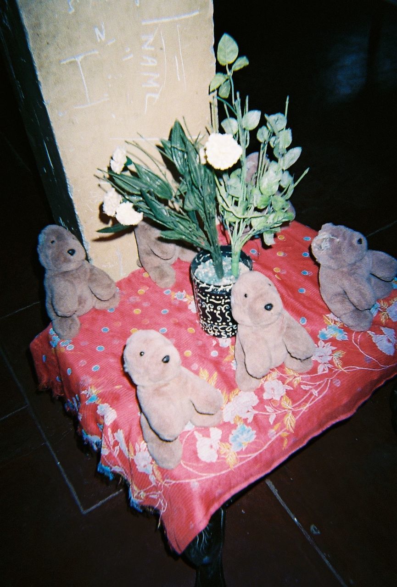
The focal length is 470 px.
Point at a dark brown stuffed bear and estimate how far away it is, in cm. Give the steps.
Location: (71, 280)
Endpoints: (53, 224), (77, 333)
Span in pixels = sqrt((77 - 53)**2 + (333 - 224)**2) = 112 px
True span ~ 17.2 cm
Depth = focal length * true span / span in pixels = 470 * 17.2 / 112 = 72.2 cm
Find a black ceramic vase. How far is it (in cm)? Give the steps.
Location: (215, 297)
Endpoints: (216, 336), (220, 247)
Span in pixels = sqrt((220 - 216)**2 + (336 - 247)**2) = 89 px
True span ~ 13.2 cm
Depth = focal length * true span / span in pixels = 470 * 13.2 / 89 = 69.7 cm
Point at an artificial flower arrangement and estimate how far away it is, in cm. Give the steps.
Location: (211, 174)
Endpoints: (98, 230), (287, 109)
Span in pixels = sqrt((287 - 98)**2 + (230 - 109)**2) = 224 px
True span ~ 29.5 cm
Depth = focal length * true span / span in pixels = 470 * 29.5 / 224 = 61.9 cm
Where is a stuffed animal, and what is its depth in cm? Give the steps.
Location: (167, 395)
Endpoints: (145, 330), (180, 459)
Span in pixels = sqrt((180 - 145)**2 + (459 - 330)**2) = 134 px
True span ~ 16.4 cm
Depth = focal length * true span / span in pixels = 470 * 16.4 / 134 = 57.5 cm
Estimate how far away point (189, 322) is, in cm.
74.9
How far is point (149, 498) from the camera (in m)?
0.596
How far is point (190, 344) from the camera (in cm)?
71.6
